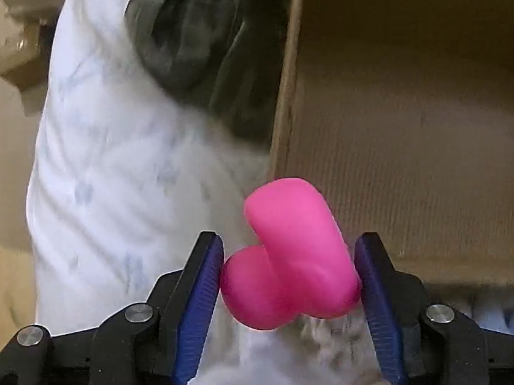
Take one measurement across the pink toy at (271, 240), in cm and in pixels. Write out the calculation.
Real size ≈ 3.8 cm
Opposite edges: (253, 192), (300, 313)
Size in pixels = √((300 − 253)² + (313 − 192)²) = 130 px
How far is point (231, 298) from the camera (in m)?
0.110
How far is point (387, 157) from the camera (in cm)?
29.2
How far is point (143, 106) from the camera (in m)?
0.309
